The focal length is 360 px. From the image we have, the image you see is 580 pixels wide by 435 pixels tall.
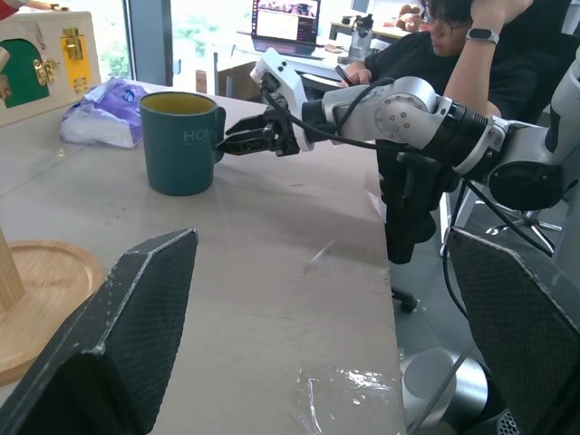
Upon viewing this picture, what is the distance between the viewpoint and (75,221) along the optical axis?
34.4cm

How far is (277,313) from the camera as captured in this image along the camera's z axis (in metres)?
0.285

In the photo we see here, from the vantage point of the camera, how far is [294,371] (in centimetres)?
24.4

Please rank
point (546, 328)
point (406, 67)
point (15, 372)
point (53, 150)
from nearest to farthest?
1. point (546, 328)
2. point (15, 372)
3. point (53, 150)
4. point (406, 67)

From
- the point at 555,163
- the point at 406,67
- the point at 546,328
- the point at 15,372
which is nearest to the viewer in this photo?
the point at 546,328

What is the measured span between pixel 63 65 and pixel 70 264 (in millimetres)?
439

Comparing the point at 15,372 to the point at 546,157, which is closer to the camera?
the point at 15,372

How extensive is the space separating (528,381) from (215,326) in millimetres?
226

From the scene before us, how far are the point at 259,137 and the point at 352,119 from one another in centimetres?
11.0

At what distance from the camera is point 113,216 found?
360mm

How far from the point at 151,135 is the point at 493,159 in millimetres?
352

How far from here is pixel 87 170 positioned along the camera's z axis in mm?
429

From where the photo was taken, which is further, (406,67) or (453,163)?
(406,67)

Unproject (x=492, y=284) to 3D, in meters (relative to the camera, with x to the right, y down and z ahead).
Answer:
(0.046, 0.015, 0.080)

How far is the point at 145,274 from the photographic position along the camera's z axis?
69 mm

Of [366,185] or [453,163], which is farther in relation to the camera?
[366,185]

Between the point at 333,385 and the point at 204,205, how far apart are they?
0.786ft

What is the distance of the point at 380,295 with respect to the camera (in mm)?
317

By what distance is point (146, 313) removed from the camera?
68 mm

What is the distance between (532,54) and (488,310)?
3.503 feet

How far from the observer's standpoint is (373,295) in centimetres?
31.6

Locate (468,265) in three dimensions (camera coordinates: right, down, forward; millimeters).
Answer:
(46, 12, 91)

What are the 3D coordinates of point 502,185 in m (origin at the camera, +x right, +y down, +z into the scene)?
(0.212, -0.034, 0.353)
